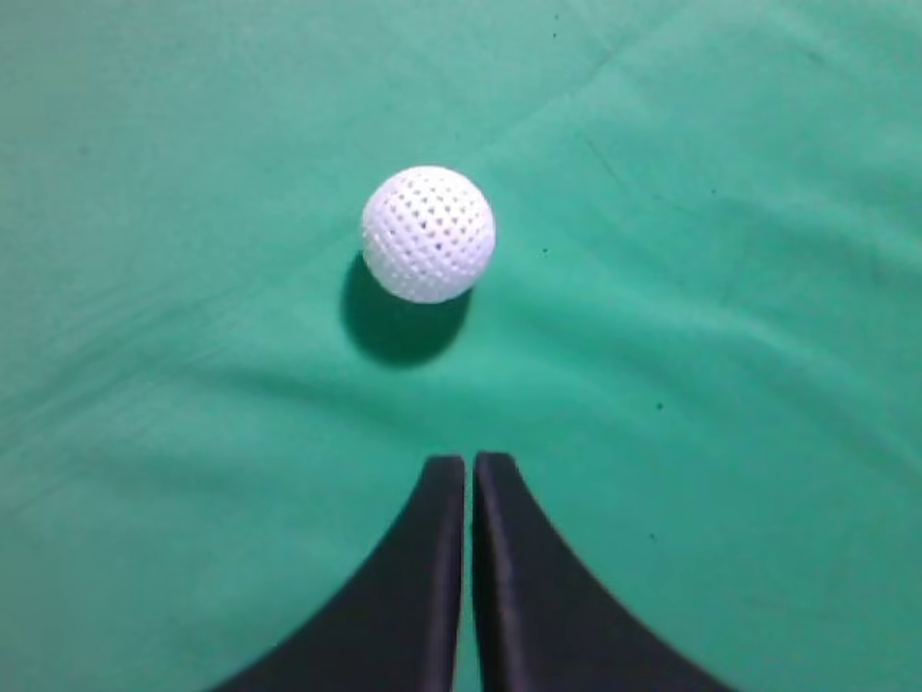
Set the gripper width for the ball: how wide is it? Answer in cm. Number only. 3.9
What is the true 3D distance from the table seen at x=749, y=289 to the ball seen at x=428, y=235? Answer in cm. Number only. 11.7
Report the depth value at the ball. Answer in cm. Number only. 19.7
